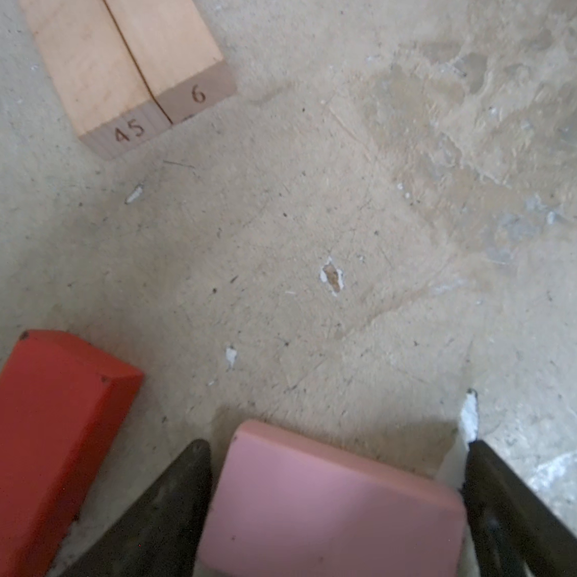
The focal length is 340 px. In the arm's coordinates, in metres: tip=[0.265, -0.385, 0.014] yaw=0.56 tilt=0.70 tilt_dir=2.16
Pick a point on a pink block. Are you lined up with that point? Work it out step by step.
Pink block: at (327, 507)
Going straight down, the gripper lands at: (334, 466)
Gap right in the picture: about -0.002 m
Gap up in the picture: about -0.005 m
Picture right, in the arm's axes = (cos(yaw), sin(yaw)) = (cos(0.56), sin(0.56)) = (0.847, 0.531)
Picture up, in the arm's axes = (-sin(yaw), cos(yaw)) = (-0.531, 0.847)
Move = gap right * picture right + gap up * picture up = -0.002 * (0.847, 0.531) + (-0.005) * (-0.531, 0.847) = (0.001, -0.005) m
Target = tip + move = (0.265, -0.385) + (0.001, -0.005) = (0.266, -0.390) m
Length of the move = sqrt(0.001^2 + (-0.005)^2) = 0.005 m
Lined up (within 0.02 m)? 0.005 < 0.02, so yes
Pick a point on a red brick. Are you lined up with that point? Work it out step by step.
Red brick: at (20, 443)
Going straight down, the gripper lands at: (334, 466)
Gap right in the picture: about -0.082 m
Gap up in the picture: about 0.007 m
Picture right, in the arm's axes = (cos(yaw), sin(yaw)) = (cos(0.56), sin(0.56)) = (0.847, 0.531)
Picture up, in the arm's axes = (-sin(yaw), cos(yaw)) = (-0.531, 0.847)
Move = gap right * picture right + gap up * picture up = -0.082 * (0.847, 0.531) + 0.007 * (-0.531, 0.847) = (-0.073, -0.038) m
Target = tip + move = (0.265, -0.385) + (-0.073, -0.038) = (0.192, -0.423) m
Length of the move = sqrt((-0.073)^2 + (-0.038)^2) = 0.082 m
Lined up (within 0.02 m)? 0.082 >= 0.02, so no
